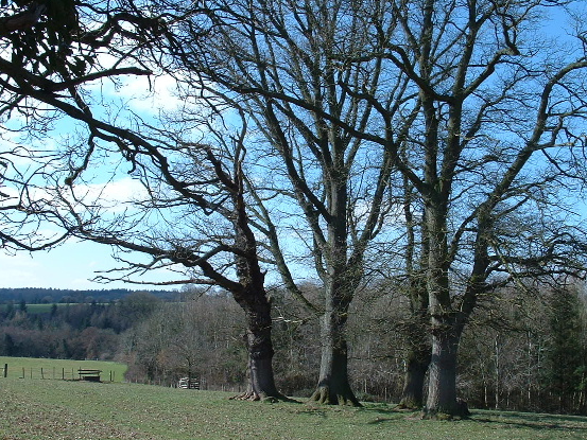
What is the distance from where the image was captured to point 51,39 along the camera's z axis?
19.2 feet

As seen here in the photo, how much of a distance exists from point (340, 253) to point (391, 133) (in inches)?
167

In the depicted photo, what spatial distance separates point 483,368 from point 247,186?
80.3ft

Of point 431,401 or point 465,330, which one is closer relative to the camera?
point 431,401

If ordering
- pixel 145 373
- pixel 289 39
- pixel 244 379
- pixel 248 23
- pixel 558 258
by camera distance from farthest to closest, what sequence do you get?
pixel 145 373, pixel 244 379, pixel 289 39, pixel 558 258, pixel 248 23

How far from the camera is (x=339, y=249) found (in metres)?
19.9

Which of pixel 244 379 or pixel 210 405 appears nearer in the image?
pixel 210 405

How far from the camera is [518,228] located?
15473 mm

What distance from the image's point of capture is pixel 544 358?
41088 millimetres

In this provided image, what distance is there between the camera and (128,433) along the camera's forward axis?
12.2 m

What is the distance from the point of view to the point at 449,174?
1720 centimetres

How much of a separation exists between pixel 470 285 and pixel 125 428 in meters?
8.83

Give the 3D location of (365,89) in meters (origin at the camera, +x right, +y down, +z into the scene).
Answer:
(1.82, -3.30, 16.48)

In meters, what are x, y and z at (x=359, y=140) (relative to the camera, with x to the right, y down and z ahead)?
(2.21, -2.67, 21.88)

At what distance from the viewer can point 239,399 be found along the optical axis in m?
20.9

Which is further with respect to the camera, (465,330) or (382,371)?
(382,371)

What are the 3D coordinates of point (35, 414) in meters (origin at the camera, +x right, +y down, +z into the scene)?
(-5.52, 4.16, 14.17)

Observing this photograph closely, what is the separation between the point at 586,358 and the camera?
135 feet

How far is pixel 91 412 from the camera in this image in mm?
15304

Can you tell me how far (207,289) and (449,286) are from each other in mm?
7919

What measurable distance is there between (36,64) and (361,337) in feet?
53.5

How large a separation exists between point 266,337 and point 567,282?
918 cm

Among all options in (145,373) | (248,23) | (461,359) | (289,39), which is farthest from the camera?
(145,373)
